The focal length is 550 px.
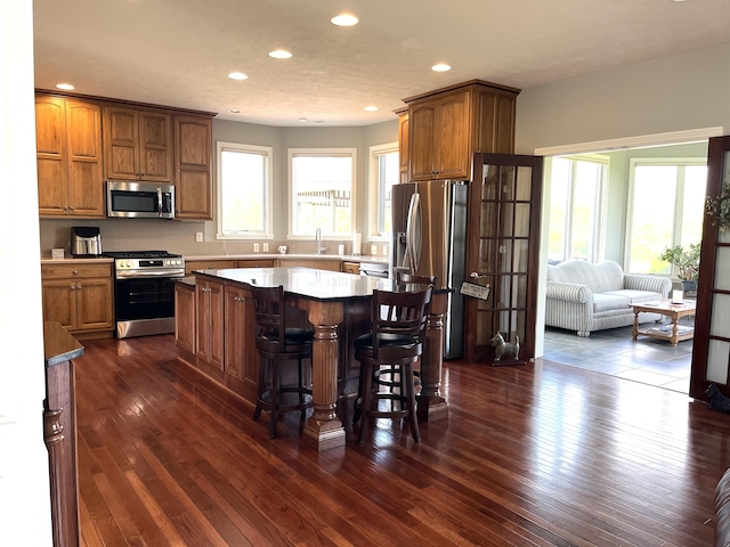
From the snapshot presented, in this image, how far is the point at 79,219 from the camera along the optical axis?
239 inches

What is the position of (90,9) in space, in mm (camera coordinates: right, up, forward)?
(-1709, 1645, 3414)

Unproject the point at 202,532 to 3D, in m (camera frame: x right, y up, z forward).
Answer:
(-0.67, -1.07, 2.27)

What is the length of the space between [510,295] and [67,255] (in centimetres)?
478

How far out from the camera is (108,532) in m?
2.26

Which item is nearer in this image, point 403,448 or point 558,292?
point 403,448

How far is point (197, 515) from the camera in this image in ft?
7.87

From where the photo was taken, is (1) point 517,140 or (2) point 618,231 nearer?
(1) point 517,140

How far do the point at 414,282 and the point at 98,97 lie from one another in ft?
13.8

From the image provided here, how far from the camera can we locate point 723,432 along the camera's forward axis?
11.5 ft

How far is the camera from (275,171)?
7.62 metres

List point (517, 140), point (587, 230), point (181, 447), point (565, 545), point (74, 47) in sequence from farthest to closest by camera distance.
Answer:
point (587, 230), point (517, 140), point (74, 47), point (181, 447), point (565, 545)

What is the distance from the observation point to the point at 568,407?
3918 millimetres

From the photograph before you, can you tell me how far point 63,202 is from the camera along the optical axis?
5.81 metres

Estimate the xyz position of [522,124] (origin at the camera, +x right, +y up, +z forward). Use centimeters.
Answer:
(152, 143, 528)

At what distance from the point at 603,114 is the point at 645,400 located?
2343mm

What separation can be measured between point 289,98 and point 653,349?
477 centimetres

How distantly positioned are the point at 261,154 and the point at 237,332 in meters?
4.16

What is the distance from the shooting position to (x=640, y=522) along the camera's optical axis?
7.84 feet

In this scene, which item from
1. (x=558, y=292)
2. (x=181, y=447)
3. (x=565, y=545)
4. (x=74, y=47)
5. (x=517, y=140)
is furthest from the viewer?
(x=558, y=292)

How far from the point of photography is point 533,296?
534 centimetres

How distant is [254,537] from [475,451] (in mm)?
1389

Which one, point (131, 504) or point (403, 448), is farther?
point (403, 448)
